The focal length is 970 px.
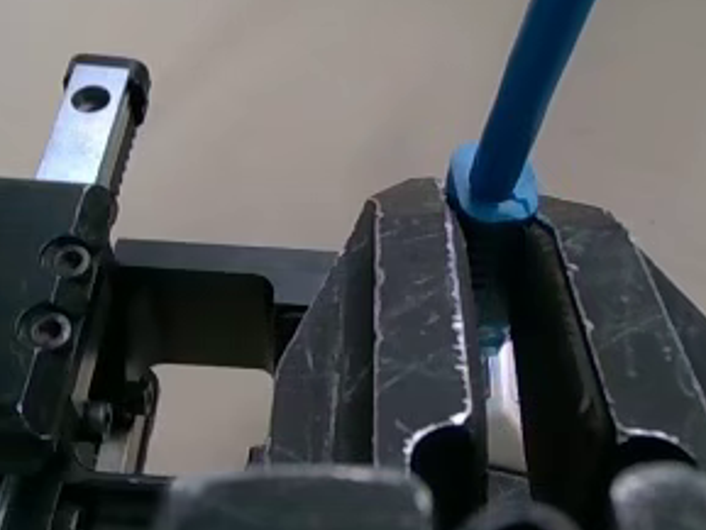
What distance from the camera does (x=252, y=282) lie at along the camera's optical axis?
0.124 metres

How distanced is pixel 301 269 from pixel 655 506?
3.06 inches

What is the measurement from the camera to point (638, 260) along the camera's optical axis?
3.17 inches

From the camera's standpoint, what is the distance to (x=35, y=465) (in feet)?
0.342

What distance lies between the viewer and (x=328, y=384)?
7.0cm

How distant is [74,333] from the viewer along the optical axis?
0.362ft

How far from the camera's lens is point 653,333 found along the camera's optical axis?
0.073 meters

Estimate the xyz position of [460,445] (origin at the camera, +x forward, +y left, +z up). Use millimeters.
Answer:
(65, -7, -12)

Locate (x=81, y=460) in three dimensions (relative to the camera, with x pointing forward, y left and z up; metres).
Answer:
(0.115, 0.031, -0.022)

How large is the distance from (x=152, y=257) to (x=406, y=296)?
5.9 cm

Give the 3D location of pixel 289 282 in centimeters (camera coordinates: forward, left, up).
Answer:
(12.4, 0.8, -0.2)

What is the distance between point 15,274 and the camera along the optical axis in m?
0.111

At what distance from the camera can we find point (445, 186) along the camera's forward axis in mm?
95

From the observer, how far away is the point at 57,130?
135 millimetres
